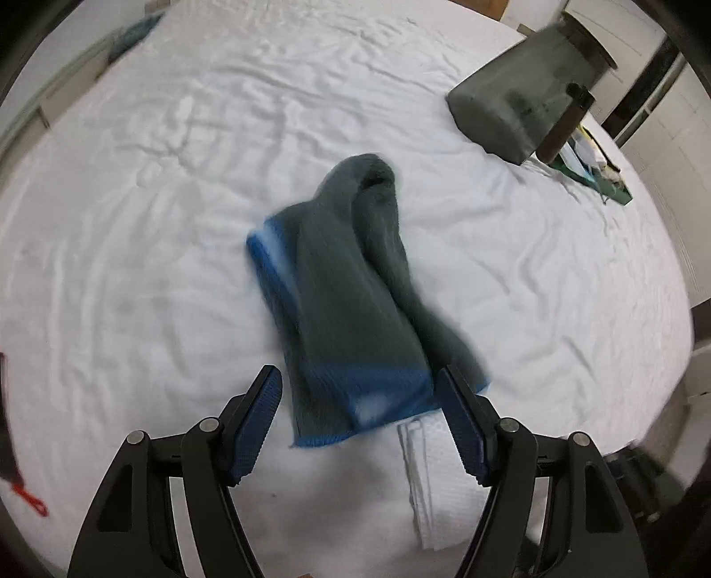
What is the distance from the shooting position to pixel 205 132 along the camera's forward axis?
7.88 inches

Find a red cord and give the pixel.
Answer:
(27,498)

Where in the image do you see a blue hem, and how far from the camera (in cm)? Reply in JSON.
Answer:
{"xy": [333, 383], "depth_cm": 12.4}

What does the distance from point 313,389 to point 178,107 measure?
1.118 ft

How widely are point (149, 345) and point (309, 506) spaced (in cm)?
13.9

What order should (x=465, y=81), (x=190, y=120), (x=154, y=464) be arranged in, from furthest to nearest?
(x=465, y=81) > (x=190, y=120) > (x=154, y=464)

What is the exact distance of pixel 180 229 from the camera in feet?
0.538

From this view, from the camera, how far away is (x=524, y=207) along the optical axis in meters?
0.234

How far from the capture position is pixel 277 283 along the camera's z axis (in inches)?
6.00

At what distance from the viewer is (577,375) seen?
181 mm

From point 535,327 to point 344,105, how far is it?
0.287m

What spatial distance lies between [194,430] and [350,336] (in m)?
0.079

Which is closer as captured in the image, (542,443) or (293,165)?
(542,443)

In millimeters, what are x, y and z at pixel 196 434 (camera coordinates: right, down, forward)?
(-48, 40, 65)

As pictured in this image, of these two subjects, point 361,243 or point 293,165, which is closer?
point 361,243

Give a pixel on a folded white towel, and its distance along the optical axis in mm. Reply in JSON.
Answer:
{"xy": [440, 480], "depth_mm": 142}

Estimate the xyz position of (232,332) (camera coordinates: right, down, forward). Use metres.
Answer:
(-0.074, 0.018, 0.151)

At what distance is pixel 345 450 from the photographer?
0.463 feet

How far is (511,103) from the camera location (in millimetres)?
215

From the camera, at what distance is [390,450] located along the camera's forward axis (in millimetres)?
145
